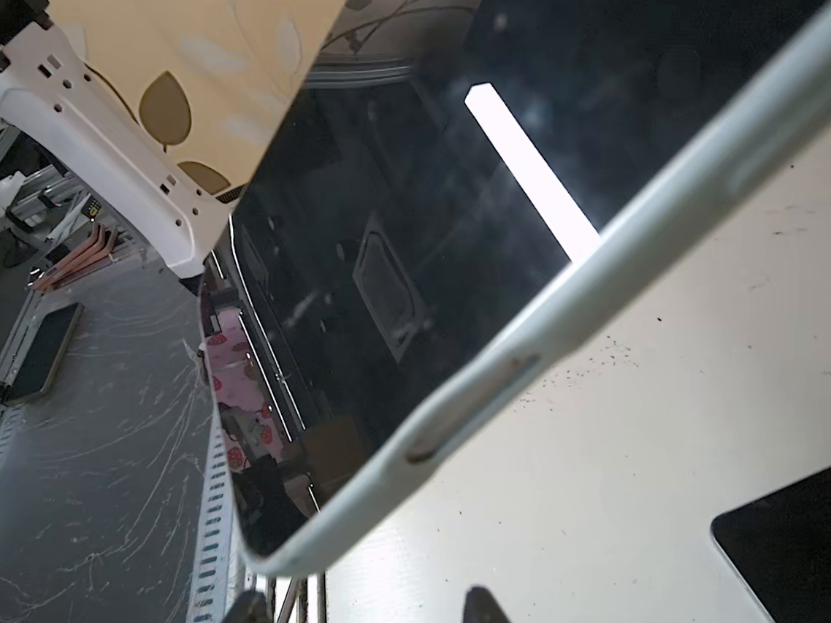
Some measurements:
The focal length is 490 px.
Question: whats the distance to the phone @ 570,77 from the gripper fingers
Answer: roughly 9.0 centimetres

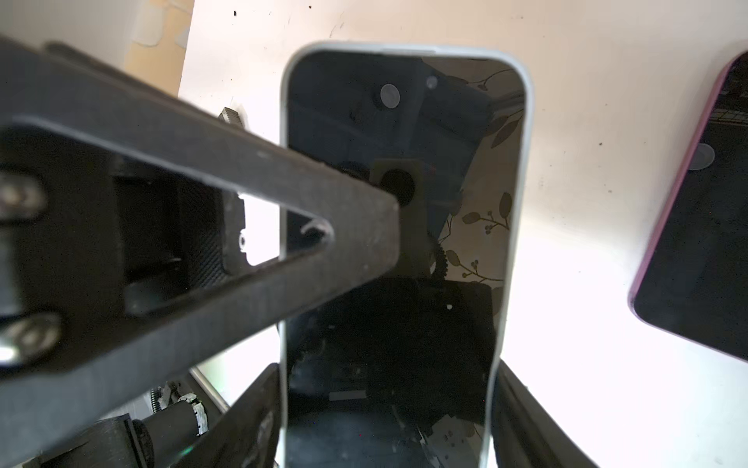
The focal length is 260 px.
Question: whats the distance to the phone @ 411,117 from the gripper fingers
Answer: roughly 8.3 centimetres

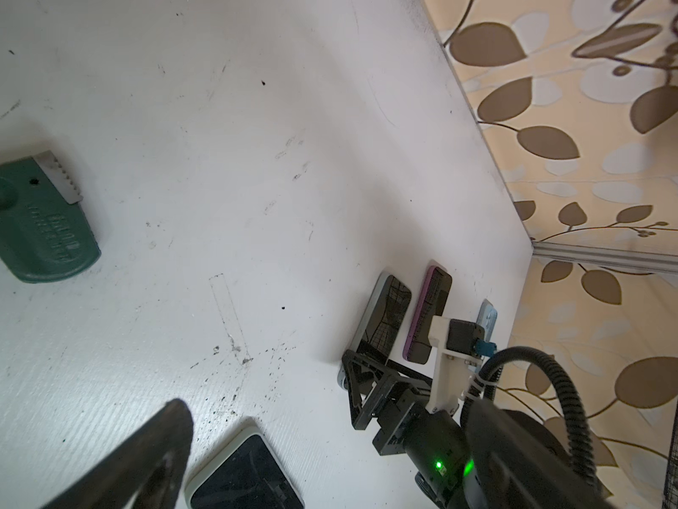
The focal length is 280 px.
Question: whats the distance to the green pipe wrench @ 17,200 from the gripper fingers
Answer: roughly 18.4 centimetres

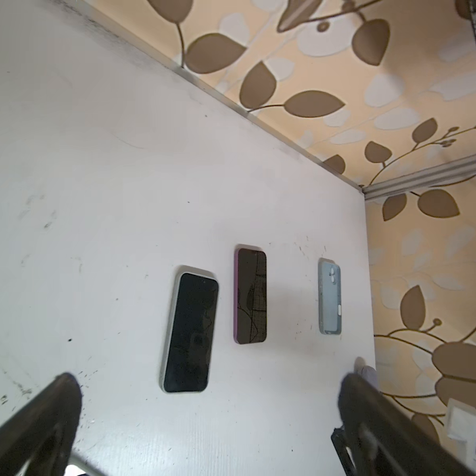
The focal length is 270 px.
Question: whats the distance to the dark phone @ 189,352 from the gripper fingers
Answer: roughly 29.0 centimetres

